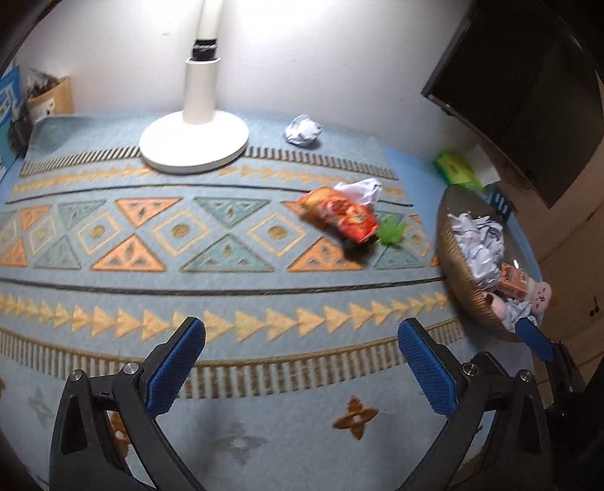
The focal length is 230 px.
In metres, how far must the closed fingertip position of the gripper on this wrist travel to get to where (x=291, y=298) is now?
0.076

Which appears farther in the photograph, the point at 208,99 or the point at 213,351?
the point at 208,99

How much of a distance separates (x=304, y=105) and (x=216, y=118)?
0.157 metres

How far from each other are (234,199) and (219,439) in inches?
9.23

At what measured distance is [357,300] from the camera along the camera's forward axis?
22.3 centimetres

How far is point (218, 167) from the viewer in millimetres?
269

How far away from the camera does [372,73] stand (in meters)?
0.302

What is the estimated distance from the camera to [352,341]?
19.8 centimetres

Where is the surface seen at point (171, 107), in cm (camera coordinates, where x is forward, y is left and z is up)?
(30.6, 22.4, 25.5)

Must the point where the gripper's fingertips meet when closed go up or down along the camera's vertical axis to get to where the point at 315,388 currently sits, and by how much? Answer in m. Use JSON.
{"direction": "down", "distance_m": 0.077}

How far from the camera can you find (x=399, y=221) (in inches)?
12.25

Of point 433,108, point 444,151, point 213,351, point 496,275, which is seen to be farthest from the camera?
point 444,151

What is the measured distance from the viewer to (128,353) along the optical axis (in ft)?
0.446

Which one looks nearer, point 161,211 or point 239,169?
point 161,211

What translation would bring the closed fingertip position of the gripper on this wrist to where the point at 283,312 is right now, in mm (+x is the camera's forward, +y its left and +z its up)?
(66, 13, -17)

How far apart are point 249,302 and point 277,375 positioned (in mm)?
66

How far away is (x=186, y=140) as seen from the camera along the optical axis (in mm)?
258

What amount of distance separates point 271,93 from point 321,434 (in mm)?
460

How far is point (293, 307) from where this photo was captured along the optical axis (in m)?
0.201

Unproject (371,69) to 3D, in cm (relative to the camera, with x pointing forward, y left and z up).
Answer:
(29.6, -12.5, 31.6)

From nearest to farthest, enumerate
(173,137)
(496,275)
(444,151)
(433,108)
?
(496,275)
(173,137)
(433,108)
(444,151)

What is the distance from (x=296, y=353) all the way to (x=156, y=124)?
1.182 feet

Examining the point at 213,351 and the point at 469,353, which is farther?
the point at 469,353

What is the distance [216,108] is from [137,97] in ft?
0.514

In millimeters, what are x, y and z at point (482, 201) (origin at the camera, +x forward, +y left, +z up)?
(319, -333, 92)

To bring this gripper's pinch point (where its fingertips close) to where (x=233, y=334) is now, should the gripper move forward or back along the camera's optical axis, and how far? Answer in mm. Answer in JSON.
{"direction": "forward", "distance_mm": 43}

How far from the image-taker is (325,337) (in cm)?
19.4
